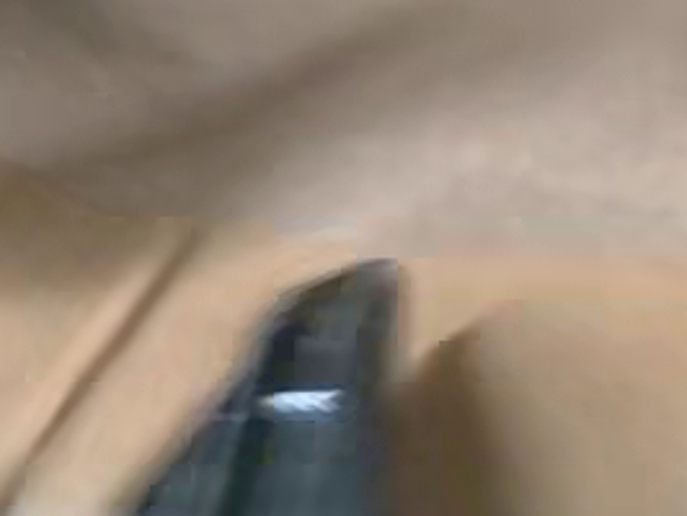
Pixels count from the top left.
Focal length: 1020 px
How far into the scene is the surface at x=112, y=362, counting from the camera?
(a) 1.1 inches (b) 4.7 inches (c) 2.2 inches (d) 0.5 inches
b
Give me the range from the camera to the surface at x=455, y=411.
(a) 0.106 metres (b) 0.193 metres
a
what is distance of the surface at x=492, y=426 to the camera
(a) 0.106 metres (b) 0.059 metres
a
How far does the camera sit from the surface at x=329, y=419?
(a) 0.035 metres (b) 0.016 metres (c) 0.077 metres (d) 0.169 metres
c
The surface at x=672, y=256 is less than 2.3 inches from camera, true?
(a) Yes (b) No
b
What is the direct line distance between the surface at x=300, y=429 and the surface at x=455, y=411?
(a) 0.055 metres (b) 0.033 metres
b
